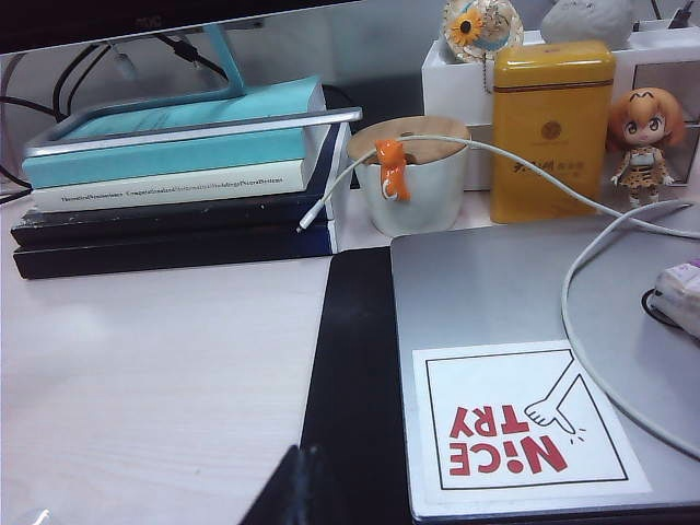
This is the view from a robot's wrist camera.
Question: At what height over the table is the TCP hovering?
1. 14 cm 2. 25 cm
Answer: 1

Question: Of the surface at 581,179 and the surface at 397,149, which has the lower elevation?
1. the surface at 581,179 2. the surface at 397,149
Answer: 1

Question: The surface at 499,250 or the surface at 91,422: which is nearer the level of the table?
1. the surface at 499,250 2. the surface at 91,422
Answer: 2

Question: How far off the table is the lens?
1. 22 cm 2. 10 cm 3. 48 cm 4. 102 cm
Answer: 1

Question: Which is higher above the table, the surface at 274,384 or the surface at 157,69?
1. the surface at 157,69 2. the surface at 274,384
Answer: 1

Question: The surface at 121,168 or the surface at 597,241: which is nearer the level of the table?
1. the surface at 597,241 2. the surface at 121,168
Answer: 1

